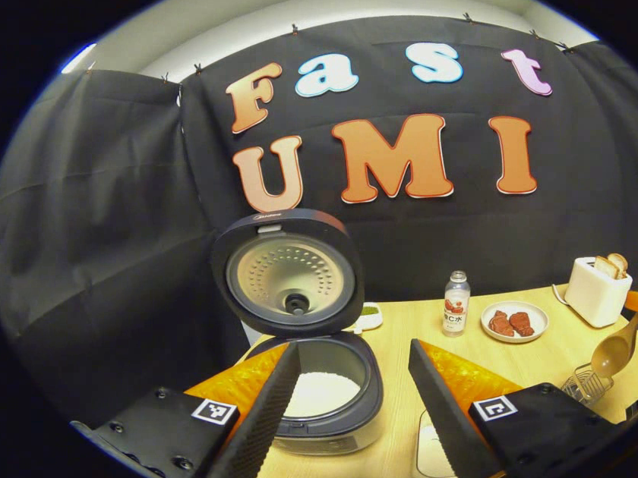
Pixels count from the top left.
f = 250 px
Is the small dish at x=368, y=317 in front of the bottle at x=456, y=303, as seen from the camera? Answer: no
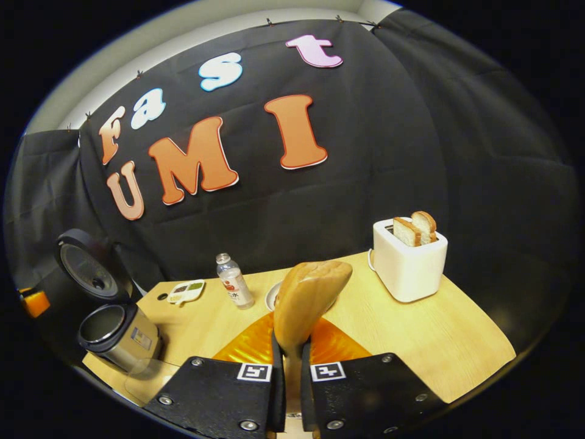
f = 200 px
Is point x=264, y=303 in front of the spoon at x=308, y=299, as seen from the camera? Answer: no
